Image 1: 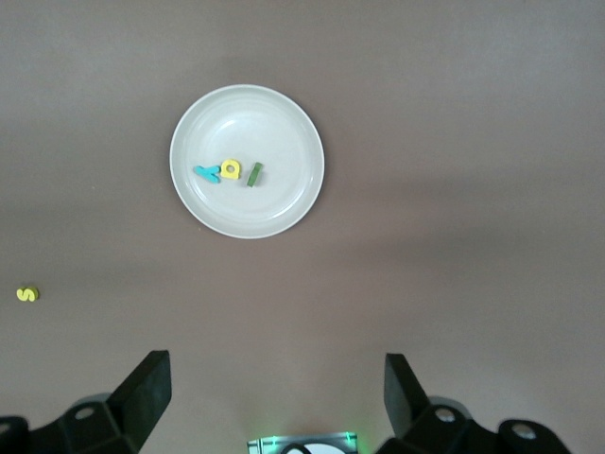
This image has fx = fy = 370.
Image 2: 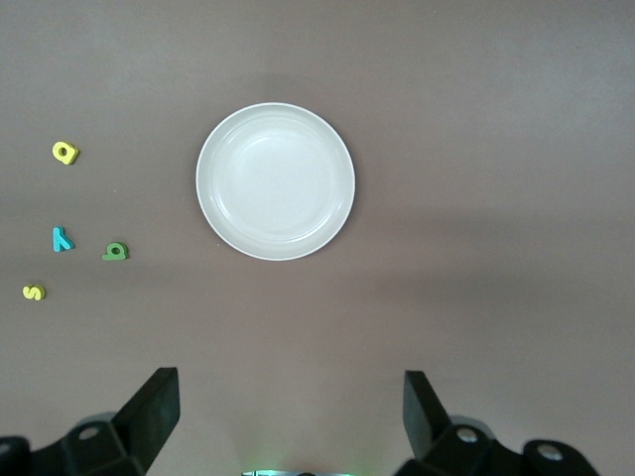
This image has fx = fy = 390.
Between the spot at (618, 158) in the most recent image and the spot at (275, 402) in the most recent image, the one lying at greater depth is the spot at (275, 402) in the most recent image.
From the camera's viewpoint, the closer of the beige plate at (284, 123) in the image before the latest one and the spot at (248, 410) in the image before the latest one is the beige plate at (284, 123) in the image before the latest one.
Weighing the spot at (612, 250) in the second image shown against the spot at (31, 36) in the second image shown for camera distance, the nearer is the spot at (31, 36) in the second image shown.
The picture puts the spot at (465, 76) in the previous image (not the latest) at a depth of 47.5 centimetres.
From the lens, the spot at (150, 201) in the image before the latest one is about 50.7 centimetres away.
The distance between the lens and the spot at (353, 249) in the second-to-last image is 54.3 centimetres.
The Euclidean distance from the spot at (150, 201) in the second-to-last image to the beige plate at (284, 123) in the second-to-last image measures 21.4 centimetres.
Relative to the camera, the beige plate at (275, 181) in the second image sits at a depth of 50.0 centimetres.
